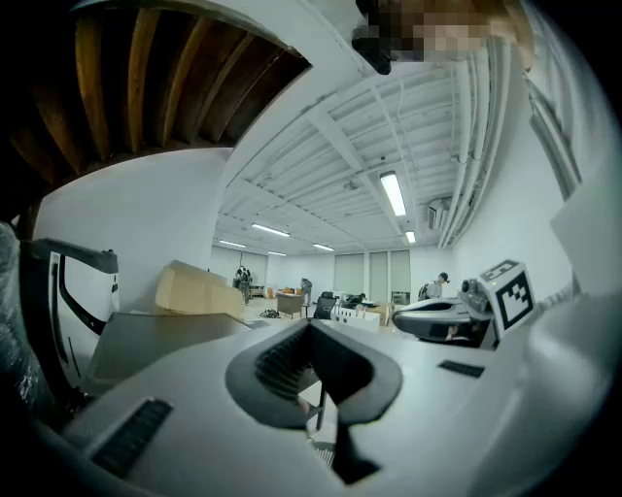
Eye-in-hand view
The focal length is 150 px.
How far off is the spot at pixel x=345, y=318 from whoever took this picture, in m? Tell me briefly. Estimated at 2.97 metres.
Estimate how far from the lens the spot at pixel x=183, y=188 is. Measure in m. Tell me briefly. Looks like 1.09 metres.
The spot at pixel x=345, y=318 and the spot at pixel x=338, y=186: distance, in m? Tell me briefly. Estimated: 2.68 metres.
